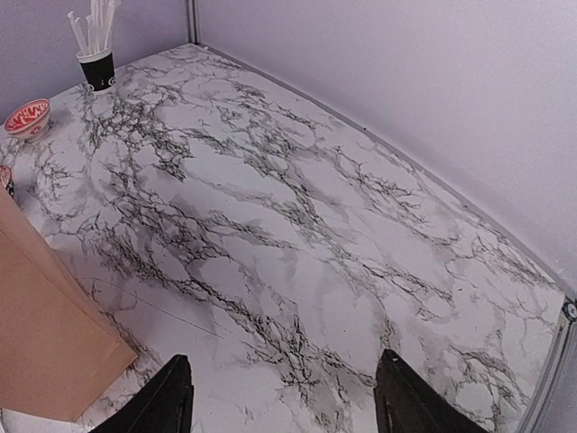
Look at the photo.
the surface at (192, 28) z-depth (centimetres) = 83.5
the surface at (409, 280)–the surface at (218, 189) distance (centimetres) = 28.5
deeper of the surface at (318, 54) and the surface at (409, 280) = surface at (318, 54)
